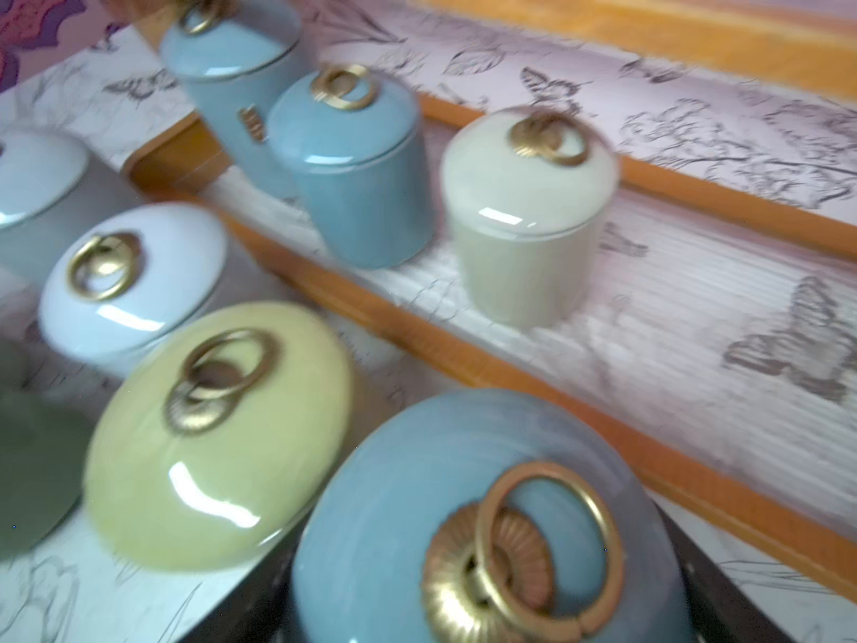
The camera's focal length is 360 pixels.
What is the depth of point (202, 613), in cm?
15.9
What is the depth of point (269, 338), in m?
0.121
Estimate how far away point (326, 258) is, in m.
0.255
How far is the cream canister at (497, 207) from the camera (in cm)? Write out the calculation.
True size ~ 6.8 cm
Opposite edges: (442, 190), (597, 238)
Size in the image = sqrt((597 - 442)**2 + (238 - 190)**2) = 162 px
Depth = focal length * true size / size in the image = 360 * 6.8 / 162 = 15.1 cm
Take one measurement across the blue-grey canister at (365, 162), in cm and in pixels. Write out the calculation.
True size ~ 6.9 cm
Opposite edges: (302, 199), (421, 131)
Size in the image = sqrt((421 - 302)**2 + (199 - 131)**2) = 137 px
